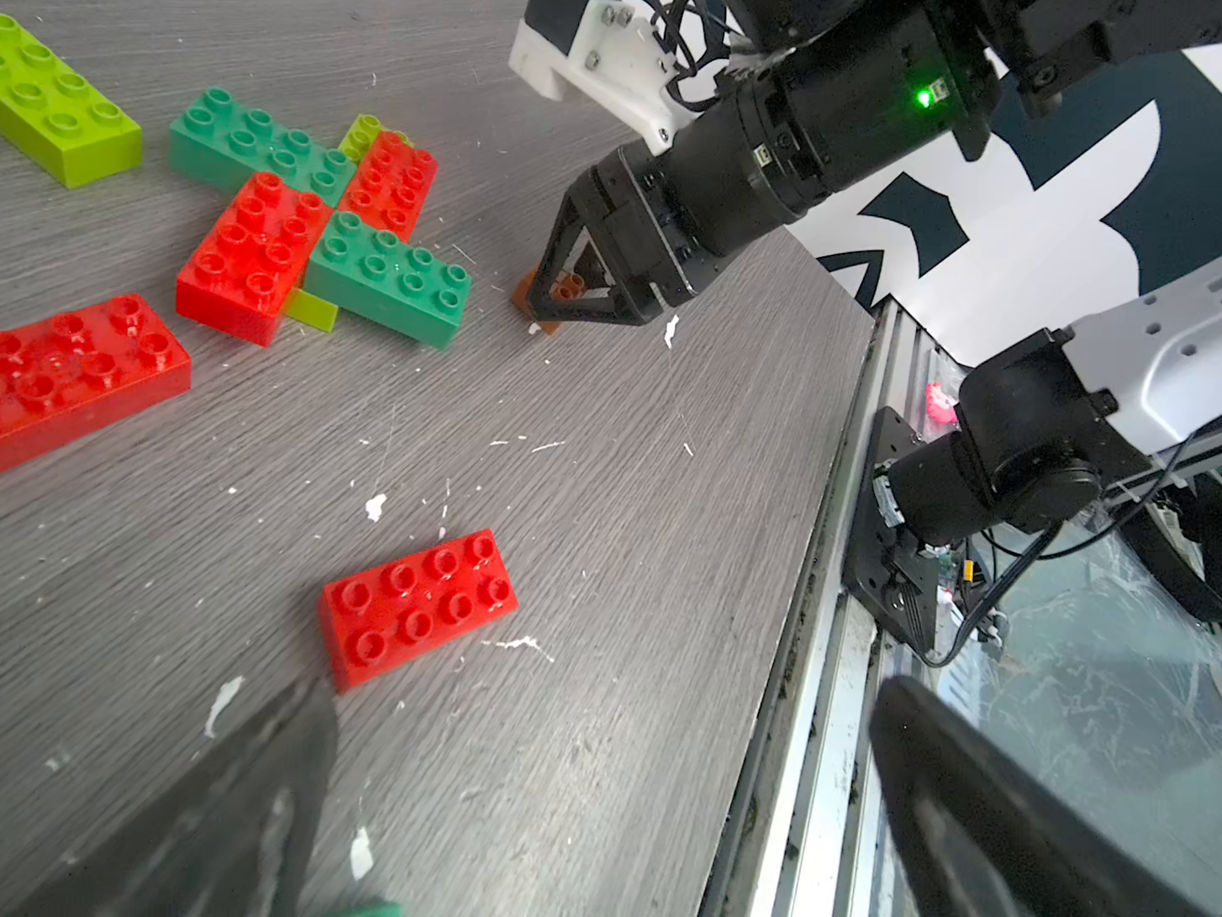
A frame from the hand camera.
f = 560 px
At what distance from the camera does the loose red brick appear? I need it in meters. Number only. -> 0.199
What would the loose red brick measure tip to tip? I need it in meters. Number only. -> 0.064
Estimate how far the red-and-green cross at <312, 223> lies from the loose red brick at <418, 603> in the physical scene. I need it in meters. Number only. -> 0.152
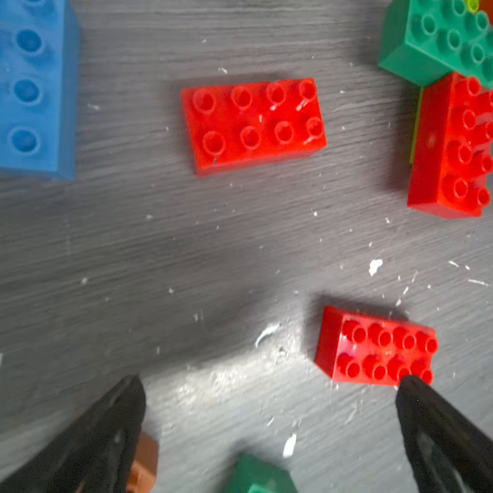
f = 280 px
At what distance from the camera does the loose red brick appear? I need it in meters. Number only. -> 0.144
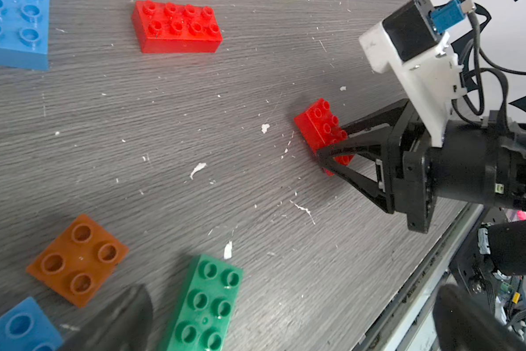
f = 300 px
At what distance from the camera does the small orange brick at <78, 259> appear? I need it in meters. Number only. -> 0.151
